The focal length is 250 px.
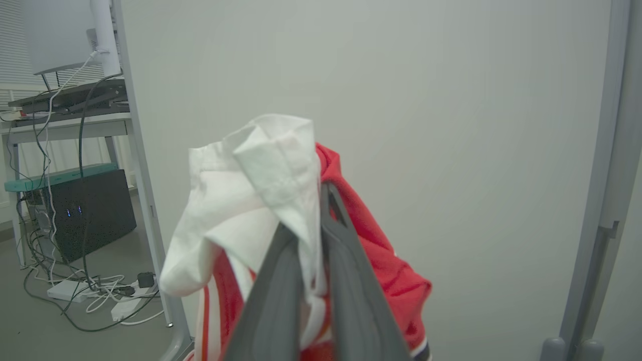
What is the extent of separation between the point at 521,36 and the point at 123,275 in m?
1.689

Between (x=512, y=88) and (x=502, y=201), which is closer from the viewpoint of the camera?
(x=512, y=88)

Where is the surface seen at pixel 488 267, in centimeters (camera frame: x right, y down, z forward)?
(33.5, 18.8, 48.6)

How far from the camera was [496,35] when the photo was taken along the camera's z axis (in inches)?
15.86

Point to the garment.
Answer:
(251, 190)

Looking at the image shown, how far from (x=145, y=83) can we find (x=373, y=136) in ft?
1.859

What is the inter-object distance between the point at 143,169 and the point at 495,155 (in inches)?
32.32

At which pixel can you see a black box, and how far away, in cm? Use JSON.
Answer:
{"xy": [85, 210], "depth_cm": 135.9}

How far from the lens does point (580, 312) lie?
46.7cm

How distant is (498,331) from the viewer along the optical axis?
1.665ft

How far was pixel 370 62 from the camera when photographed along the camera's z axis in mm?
460

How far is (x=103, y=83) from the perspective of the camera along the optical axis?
755 mm

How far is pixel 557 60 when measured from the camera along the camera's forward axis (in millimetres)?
389

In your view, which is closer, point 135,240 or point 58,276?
point 58,276

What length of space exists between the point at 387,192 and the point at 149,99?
61.3cm

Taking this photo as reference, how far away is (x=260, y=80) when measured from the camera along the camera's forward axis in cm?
51.9

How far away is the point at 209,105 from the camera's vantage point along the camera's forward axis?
0.559m

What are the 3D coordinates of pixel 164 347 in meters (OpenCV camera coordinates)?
(-0.528, 0.578, 0.793)

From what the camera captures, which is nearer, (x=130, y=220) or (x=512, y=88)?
(x=512, y=88)
